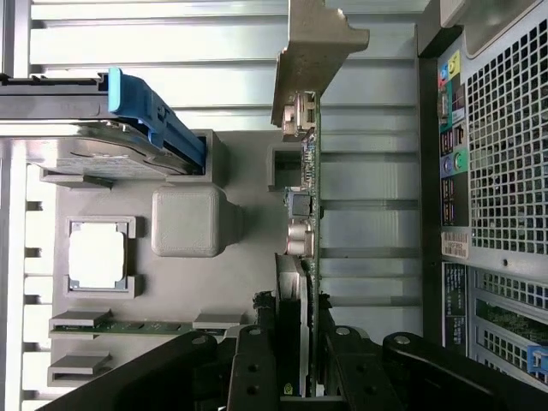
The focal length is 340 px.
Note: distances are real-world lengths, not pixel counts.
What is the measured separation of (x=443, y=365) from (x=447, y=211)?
186 mm

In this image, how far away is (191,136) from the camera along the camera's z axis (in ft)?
0.686

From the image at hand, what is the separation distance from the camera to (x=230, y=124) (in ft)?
0.934

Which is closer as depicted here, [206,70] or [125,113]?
[125,113]

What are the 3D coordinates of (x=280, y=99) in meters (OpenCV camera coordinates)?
(0.003, -0.049, 0.149)

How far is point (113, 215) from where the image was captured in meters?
0.277

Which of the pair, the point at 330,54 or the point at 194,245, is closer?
the point at 330,54

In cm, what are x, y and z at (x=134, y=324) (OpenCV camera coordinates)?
(-10.9, 9.1, 26.5)

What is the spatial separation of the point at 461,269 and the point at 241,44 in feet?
0.840

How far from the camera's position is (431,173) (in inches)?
10.22

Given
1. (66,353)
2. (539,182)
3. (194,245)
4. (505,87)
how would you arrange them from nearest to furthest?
(194,245)
(539,182)
(505,87)
(66,353)

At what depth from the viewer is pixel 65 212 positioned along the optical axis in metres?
0.279

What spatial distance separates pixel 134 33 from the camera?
291 millimetres

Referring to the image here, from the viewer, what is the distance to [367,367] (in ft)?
0.279

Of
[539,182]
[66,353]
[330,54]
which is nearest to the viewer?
[330,54]

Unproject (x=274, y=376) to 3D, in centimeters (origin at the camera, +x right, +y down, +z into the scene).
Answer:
(0.0, 4.1, 8.2)

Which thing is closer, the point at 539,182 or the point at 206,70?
the point at 539,182

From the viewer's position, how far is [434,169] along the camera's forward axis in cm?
26.0

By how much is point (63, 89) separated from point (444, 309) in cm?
27.7

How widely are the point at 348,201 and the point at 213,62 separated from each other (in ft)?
0.539

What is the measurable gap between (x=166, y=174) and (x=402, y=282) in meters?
0.202

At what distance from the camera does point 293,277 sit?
0.134m

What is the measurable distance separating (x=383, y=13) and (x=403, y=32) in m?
0.024
